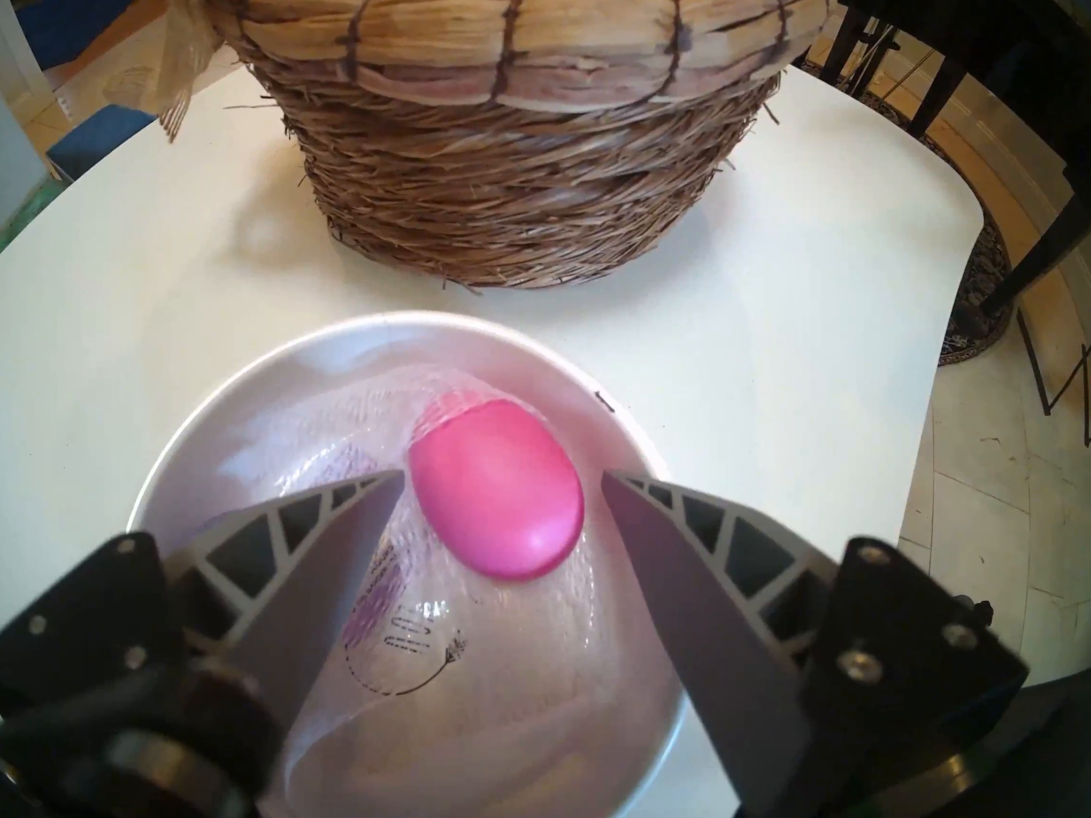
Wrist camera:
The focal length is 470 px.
How wide do my fingers need to spread to hold the pink egg? A rough figure will do. 0.04 m
How far off is the pink egg from whoever took this picture? A rough figure will do. 0.12 m
In the real world, how long is the pink egg? A rough figure will do. 0.06 m
Can you tell how far the white bowl is from the camera? A rough figure will do. 0.12 m
